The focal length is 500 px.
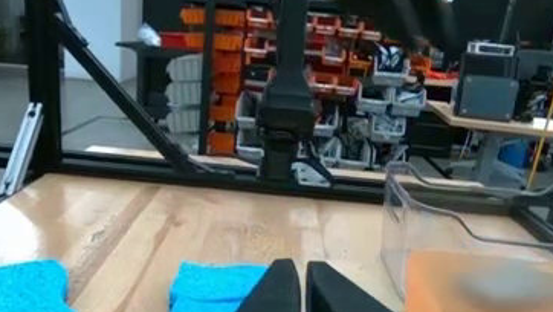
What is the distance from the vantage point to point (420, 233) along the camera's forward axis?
48.2 centimetres

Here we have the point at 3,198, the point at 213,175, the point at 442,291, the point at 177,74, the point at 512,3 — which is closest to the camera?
the point at 442,291

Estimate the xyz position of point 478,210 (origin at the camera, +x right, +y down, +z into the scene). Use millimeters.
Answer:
(305, 83, 758)

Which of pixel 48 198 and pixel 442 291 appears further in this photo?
pixel 48 198

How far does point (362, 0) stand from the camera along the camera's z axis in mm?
412

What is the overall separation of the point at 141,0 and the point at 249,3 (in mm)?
1548

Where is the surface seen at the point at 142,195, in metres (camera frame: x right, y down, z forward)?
(-0.194, 0.057, 0.709)

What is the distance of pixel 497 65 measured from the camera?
7.808ft

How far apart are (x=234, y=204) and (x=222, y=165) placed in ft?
0.43

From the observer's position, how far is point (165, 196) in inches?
28.35

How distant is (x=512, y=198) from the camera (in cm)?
75.8

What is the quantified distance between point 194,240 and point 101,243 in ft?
0.35

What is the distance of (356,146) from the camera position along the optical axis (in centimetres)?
228.8

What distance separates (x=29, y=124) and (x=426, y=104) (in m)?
1.79

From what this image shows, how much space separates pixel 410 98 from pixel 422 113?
0.879 feet

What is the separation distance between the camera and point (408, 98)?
2.15m

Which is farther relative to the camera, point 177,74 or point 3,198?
point 177,74

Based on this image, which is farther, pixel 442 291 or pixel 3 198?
pixel 3 198

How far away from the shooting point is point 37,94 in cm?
71.3

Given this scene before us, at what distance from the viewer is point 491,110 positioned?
92.48 inches

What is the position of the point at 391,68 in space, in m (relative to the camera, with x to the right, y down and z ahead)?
(0.477, -0.361, 2.121)

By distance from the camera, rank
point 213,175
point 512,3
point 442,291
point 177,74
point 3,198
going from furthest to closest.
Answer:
point 512,3
point 177,74
point 213,175
point 3,198
point 442,291

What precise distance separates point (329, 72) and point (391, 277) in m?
1.75
